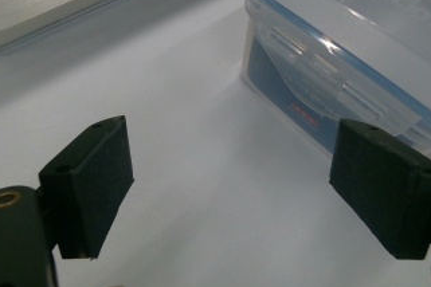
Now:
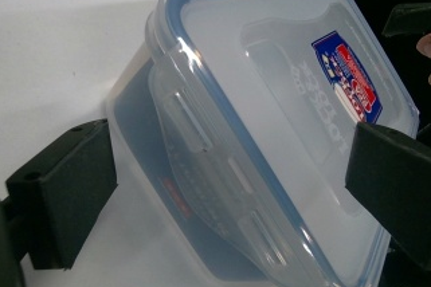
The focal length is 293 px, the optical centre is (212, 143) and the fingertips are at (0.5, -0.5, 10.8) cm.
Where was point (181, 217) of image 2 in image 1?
[313, 129]
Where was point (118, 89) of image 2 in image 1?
[245, 58]
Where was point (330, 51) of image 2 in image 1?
out of view
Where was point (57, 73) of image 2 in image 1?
[208, 66]
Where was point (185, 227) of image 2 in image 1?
[319, 136]
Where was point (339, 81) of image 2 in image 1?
out of view
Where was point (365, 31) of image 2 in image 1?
out of view
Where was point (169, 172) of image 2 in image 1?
[292, 96]
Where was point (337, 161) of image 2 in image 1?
[426, 33]
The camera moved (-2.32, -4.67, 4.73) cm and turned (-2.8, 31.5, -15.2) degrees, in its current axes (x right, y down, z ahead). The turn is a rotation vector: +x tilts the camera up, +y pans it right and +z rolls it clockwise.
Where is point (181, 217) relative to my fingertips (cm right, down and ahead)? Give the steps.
Match in image 1: (313, 129)
Lens distortion: small
Without the rotation = (313, 129) rotated by (2.8, -31.5, 15.2) degrees = (151, 120)
Parallax in y = 120 - 217 = -97 px
Pixels from centre = 120 - 143 = -23 px
Depth = (focal length * move down - pixels from centre * move ahead) / parallax = (293 * (-4.67) - (-23) * 4.73) / (-97) = (-1368.31 - (-108.79)) / (-97) = -1259.52 / (-97) = 13.0 cm
Right of the camera = (x - centre x) * depth / focal length = (181 - 212) * 13.0 / 293 = -1.4 cm
Down from the camera = (y - centre y) * depth / focal length = (217 - 143) * 13.0 / 293 = 3.3 cm
From the fingertips = (right, down, depth) - fingertips = (-1.4, 3.3, 13.0) - (0.5, -0.5, 10.8) = (-1.9, 3.8, 2.2) cm
Between the fingers? no
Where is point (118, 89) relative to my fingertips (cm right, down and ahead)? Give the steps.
Match in image 1: (245, 58)
Lens distortion: small
Without the rotation = (245, 58) rotated by (2.8, -31.5, 15.2) degrees = (103, 25)
Parallax in y = 25 - 89 = -64 px
Pixels from centre = 25 - 143 = -118 px
Depth = (focal length * move down - pixels from centre * move ahead) / parallax = (293 * (-4.67) - (-118) * 4.73) / (-64) = (-1368.31 - (-558.14)) / (-64) = -810.17 / (-64) = 12.7 cm
Right of the camera = (x - centre x) * depth / focal length = (118 - 212) * 12.7 / 293 = -4.1 cm
Down from the camera = (y - centre y) * depth / focal length = (89 - 143) * 12.7 / 293 = -2.3 cm
From the fingertips = (right, down, depth) - fingertips = (-4.1, -2.3, 12.7) - (0.5, -0.5, 10.8) = (-4.6, -1.8, 1.9) cm
Between the fingers? no
